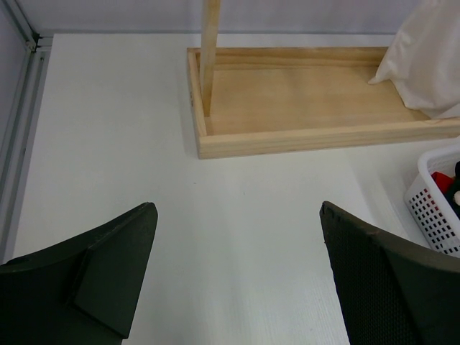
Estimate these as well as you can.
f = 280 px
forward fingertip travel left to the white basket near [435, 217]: 15.6 cm
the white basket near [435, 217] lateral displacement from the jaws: 32.3 cm to the right
